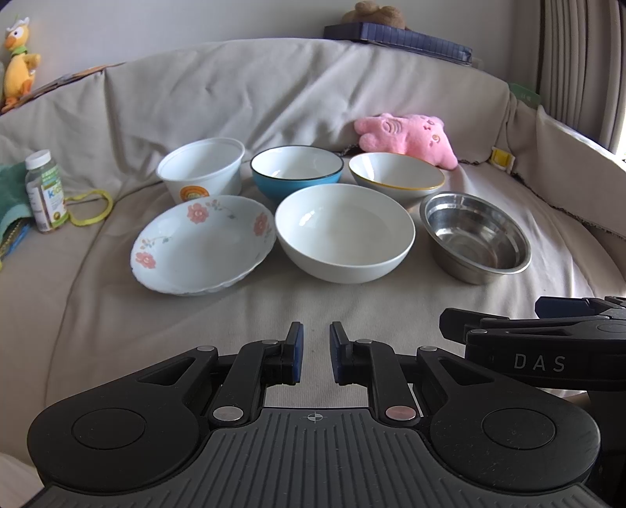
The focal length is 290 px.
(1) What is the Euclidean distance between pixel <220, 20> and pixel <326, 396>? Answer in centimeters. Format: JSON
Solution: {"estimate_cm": 87.8}
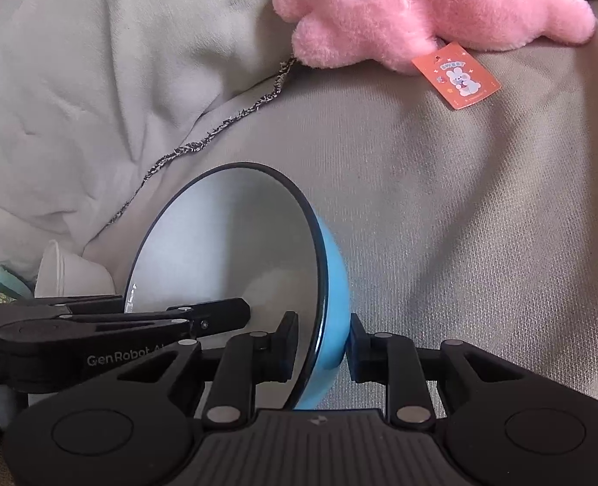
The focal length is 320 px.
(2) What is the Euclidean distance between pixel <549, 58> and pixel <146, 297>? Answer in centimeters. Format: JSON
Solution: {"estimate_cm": 30.0}
